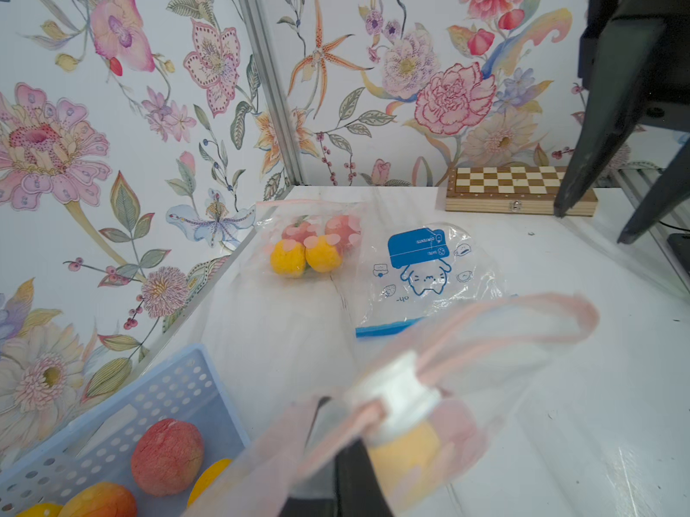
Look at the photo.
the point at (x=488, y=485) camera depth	28 cm
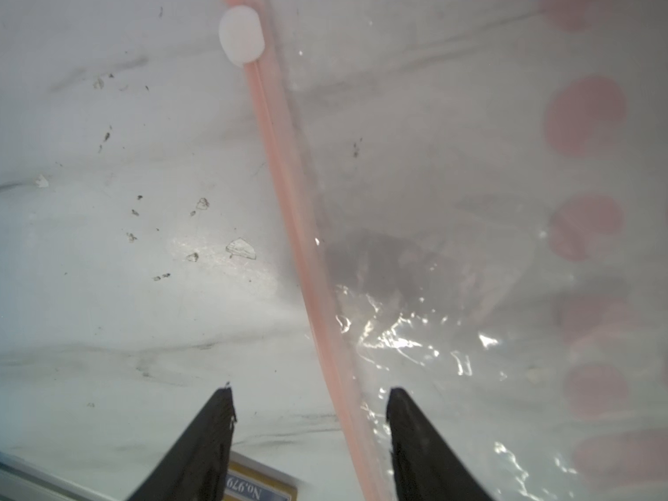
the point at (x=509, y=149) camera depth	11 cm
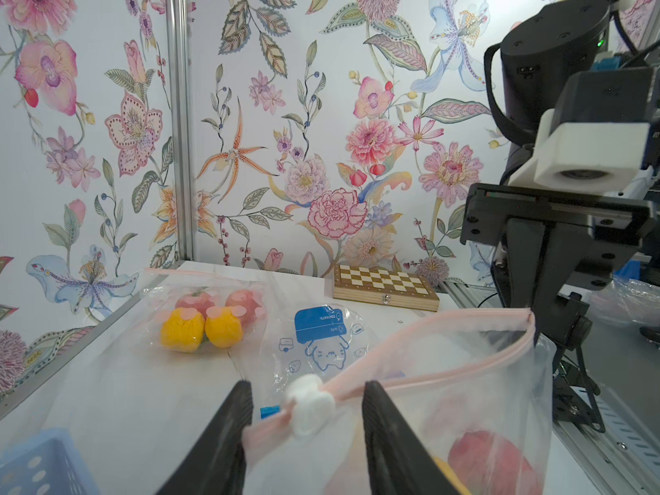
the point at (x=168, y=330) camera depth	40 cm
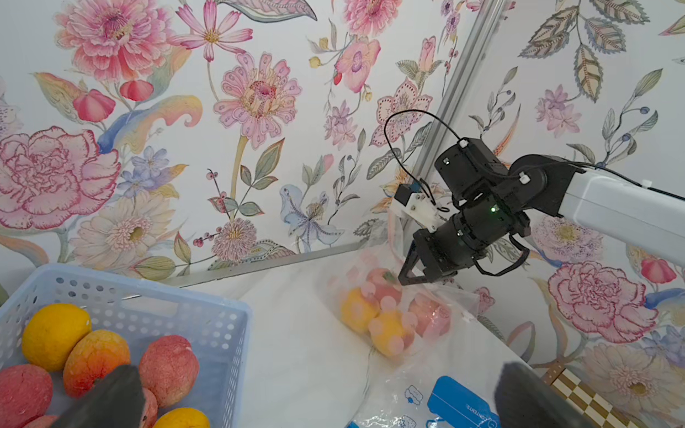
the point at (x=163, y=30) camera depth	44 cm
